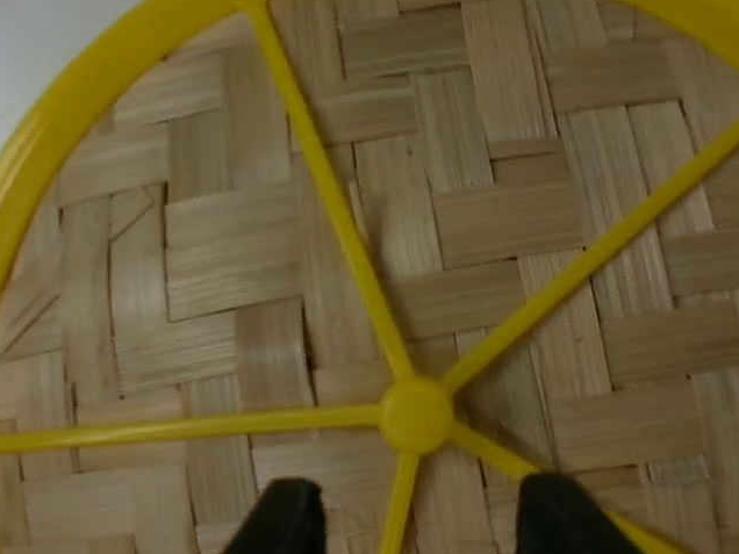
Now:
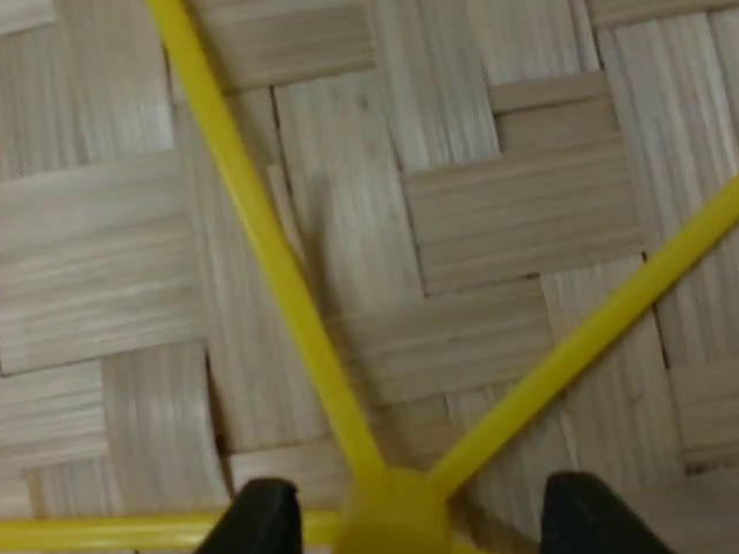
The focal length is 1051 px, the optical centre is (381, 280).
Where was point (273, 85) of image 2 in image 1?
[354, 142]
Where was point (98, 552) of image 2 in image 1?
[223, 438]
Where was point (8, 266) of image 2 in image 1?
[179, 253]
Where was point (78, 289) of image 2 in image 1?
[223, 266]
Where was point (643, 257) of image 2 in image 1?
[583, 249]
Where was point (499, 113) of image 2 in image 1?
[493, 160]
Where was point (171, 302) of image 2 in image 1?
[282, 273]
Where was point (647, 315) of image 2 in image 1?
[585, 284]
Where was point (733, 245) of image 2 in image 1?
[641, 244]
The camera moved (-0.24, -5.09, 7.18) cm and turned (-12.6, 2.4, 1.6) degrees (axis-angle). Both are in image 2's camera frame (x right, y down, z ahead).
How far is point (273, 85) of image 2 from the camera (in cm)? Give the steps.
Match in image 1: (354, 142)
Lens distortion: small
Corrected for the turn = (354, 142) rotated by (12.6, -2.4, -1.6) degrees = (300, -103)
Disparity in y = -103 - 85 = -188 px
Pixels from centre = -103 - 280 = -383 px
Depth = (focal length * move down - pixels from centre * move ahead) / disparity = (1051 * (-5.09) - (-383) * 7.18) / (-188) = (-5349.59 - (-2749.94)) / (-188) = -2599.65 / (-188) = 13.8 cm
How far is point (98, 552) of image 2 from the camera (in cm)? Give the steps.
Match in image 1: (223, 438)
Lens distortion: small
Corrected for the turn = (223, 438) rotated by (12.6, -2.4, -1.6) degrees = (180, 211)
Disparity in y = 211 - 552 = -341 px
Pixels from centre = 211 - 280 = -69 px
Depth = (focal length * move down - pixels from centre * move ahead) / disparity = (1051 * (-5.09) - (-69) * 7.18) / (-341) = (-5349.59 - (-495.42)) / (-341) = -4854.17 / (-341) = 14.2 cm
